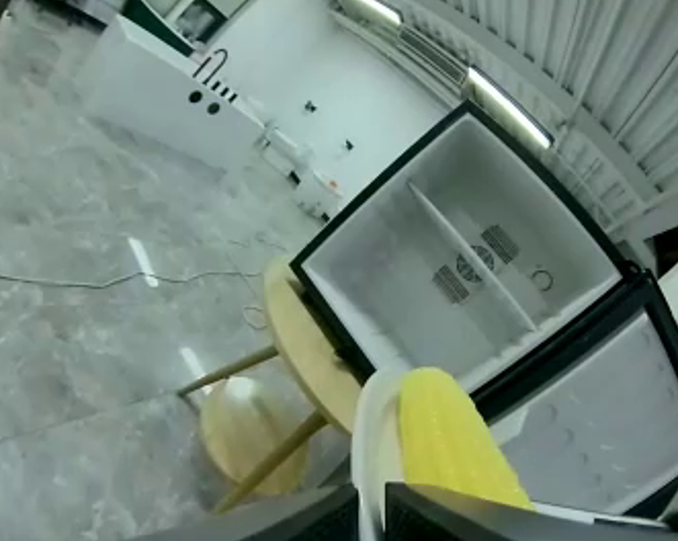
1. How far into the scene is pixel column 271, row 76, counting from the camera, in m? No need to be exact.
Around 4.60 metres.
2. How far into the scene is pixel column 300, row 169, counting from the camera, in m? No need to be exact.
Around 4.63 metres.
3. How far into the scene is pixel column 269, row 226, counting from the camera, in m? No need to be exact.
Around 2.87 metres.
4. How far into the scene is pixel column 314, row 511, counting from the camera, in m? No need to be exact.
Around 0.07 metres.
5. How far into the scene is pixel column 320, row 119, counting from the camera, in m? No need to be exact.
Around 4.72 metres.
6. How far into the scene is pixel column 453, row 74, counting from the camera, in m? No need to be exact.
Around 3.83 metres.
